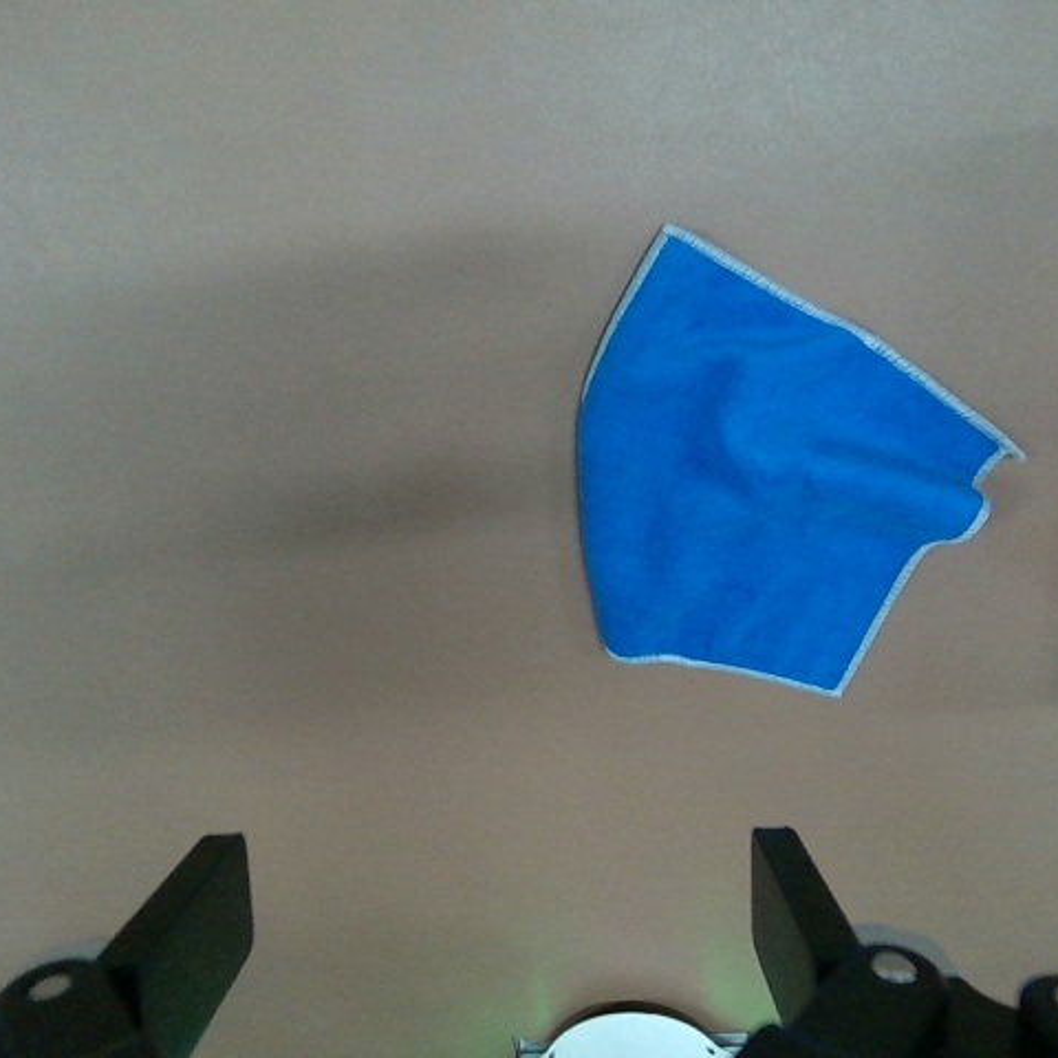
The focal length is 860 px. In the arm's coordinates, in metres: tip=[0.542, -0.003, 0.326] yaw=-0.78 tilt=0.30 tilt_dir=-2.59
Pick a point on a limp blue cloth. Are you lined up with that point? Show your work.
Limp blue cloth: at (772, 463)
Where the gripper would land: (575, 406)
Error right in the picture ≈ 0.106 m
Error up in the picture ≈ -0.026 m
Picture right, in the arm's axes = (cos(yaw), sin(yaw)) = (cos(-0.78), sin(-0.78)) = (0.711, -0.703)
Picture up, in the arm's axes = (-sin(yaw), cos(yaw)) = (0.703, 0.711)
Move = error right × picture right + error up × picture up = 0.106 × (0.711, -0.703) + (-0.026) × (0.703, 0.711) = (0.057, -0.093) m
Goal = tip + move = (0.542, -0.003) + (0.057, -0.093) = (0.599, -0.096) m
Distance to move = √(0.057² + (-0.093)²) = 0.109 m
Lined up (within 0.02 m)? 0.109 ≥ 0.02, so no
